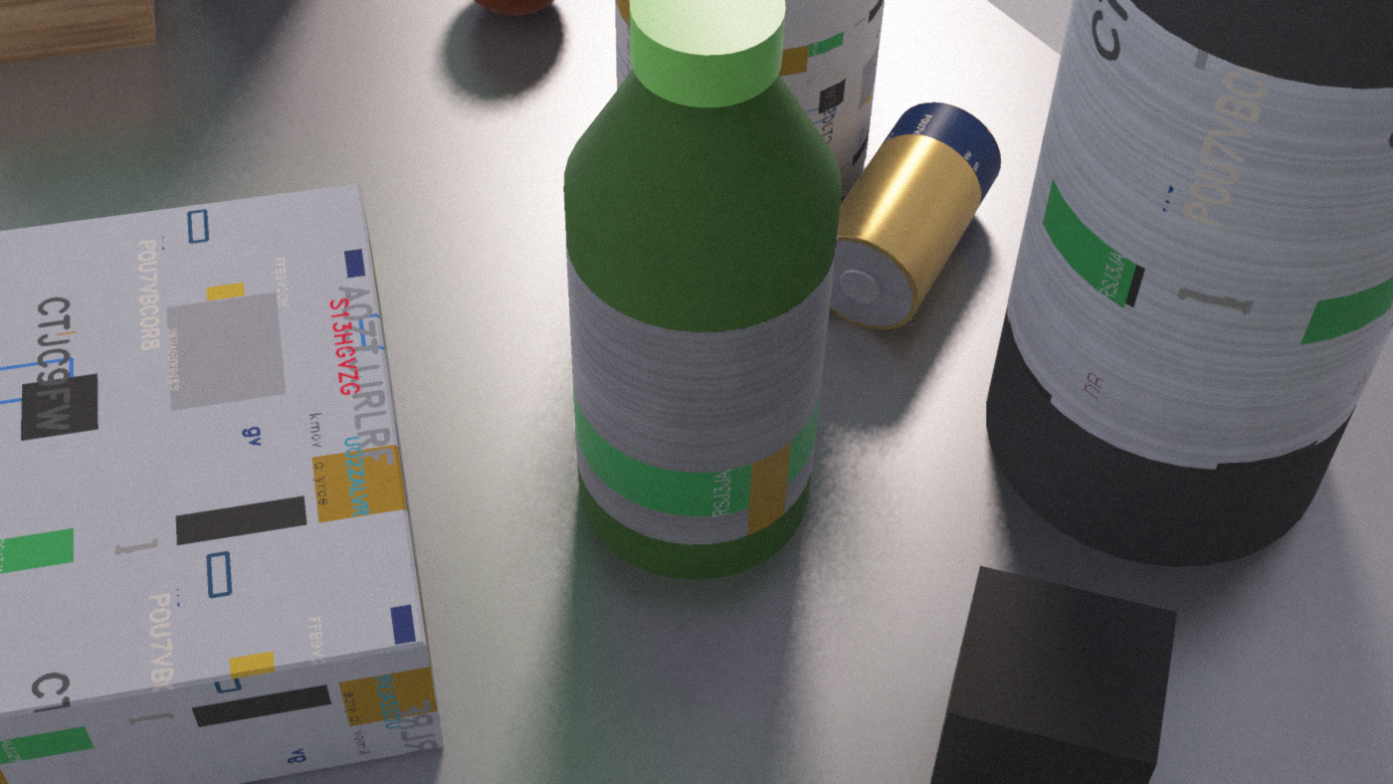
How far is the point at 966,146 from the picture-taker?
1.679 feet

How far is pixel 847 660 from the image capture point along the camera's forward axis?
0.441 m

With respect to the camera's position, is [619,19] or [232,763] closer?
[232,763]

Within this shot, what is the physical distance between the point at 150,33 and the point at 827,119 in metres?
0.222

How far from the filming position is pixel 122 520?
40.8 centimetres

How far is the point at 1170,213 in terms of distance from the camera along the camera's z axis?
0.377 m

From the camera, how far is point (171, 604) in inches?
15.53

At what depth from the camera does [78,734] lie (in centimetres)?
38.7

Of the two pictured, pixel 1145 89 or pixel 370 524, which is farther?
pixel 370 524

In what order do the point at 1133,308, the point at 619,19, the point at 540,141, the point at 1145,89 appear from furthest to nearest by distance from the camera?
the point at 540,141 > the point at 619,19 > the point at 1133,308 > the point at 1145,89

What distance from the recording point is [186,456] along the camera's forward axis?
1.378 ft

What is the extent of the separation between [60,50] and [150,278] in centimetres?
15.6

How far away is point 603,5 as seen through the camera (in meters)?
0.596

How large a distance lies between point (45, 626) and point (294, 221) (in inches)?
4.97

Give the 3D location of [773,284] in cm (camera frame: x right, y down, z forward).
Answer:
(1.6, -2.2, 37.9)

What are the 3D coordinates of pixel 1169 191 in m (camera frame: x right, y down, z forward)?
(0.095, -0.040, 0.373)

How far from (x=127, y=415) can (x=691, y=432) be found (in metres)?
0.131
